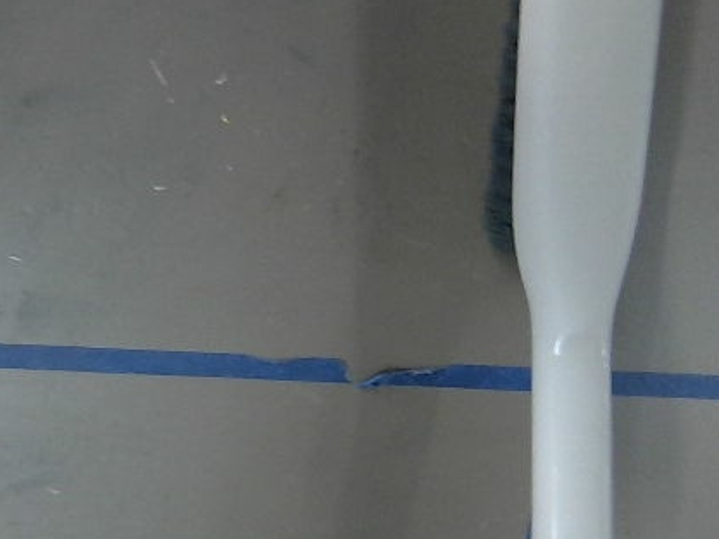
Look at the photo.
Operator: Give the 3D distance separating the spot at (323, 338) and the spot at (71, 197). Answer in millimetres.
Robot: 104 mm.
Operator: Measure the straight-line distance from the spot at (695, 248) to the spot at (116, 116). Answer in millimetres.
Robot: 213 mm.
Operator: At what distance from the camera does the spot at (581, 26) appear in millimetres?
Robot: 233 mm.
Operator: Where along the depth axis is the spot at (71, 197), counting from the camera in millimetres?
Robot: 280 mm.
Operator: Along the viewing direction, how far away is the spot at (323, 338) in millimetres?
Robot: 299 mm.
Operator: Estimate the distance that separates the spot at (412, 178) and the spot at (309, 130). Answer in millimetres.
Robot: 40 mm.
